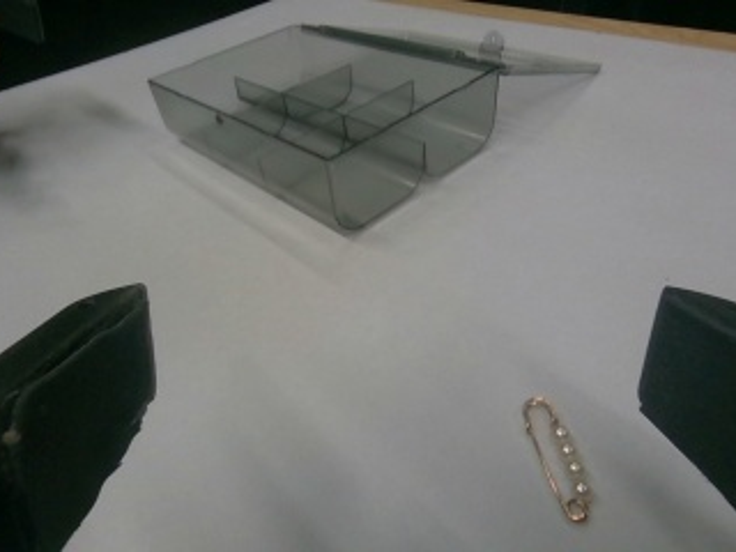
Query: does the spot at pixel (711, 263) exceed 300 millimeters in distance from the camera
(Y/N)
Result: N.
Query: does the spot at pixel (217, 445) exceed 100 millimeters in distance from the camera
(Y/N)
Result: Y.
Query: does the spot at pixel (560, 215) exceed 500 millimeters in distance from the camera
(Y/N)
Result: N.
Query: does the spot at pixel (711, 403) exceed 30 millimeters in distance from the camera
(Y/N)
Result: Y.
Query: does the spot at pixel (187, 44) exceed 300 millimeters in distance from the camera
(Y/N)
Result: Y.
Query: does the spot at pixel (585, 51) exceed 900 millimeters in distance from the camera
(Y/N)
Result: N.
